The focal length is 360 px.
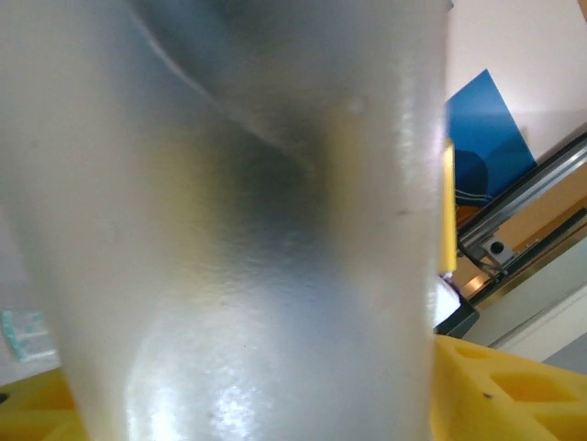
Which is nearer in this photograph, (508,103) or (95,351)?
(95,351)

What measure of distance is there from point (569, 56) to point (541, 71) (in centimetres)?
5.1

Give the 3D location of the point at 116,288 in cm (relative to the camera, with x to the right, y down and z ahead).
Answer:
(-3.0, 1.1, 6.0)

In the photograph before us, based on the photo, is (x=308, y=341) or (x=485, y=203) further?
(x=485, y=203)

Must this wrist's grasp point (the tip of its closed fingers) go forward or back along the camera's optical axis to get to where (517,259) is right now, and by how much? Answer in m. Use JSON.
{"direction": "forward", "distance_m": 0.593}

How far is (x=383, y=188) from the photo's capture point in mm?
65

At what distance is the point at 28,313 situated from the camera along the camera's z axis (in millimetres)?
440

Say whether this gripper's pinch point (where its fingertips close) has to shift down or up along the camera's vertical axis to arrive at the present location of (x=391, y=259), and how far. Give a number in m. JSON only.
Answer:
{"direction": "up", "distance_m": 0.028}

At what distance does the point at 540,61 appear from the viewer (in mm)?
645

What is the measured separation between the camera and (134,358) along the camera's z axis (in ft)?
0.204

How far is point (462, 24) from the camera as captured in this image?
2.002 feet

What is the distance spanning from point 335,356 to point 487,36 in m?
0.734

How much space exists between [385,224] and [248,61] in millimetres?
36

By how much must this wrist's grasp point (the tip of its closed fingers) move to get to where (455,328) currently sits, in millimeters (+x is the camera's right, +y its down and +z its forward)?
(184, 90, 319)

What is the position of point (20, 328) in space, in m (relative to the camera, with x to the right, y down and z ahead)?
(-0.322, 0.127, 0.420)

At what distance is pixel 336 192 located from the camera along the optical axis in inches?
2.38

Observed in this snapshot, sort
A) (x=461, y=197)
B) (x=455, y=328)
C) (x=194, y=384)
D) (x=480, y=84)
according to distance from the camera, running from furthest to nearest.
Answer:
(x=461, y=197) → (x=480, y=84) → (x=455, y=328) → (x=194, y=384)

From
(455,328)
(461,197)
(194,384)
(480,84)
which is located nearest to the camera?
(194,384)

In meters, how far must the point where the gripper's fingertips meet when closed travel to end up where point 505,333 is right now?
0.634

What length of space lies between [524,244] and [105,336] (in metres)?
0.840

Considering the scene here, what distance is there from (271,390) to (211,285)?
2.1cm

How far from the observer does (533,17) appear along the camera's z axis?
2.022ft

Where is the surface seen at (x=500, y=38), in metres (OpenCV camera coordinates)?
(0.361, -0.318, 0.625)

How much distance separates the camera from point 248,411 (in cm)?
6.1

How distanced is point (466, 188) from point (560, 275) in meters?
0.223

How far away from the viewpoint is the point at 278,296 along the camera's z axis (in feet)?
0.199

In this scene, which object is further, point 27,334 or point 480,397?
point 27,334
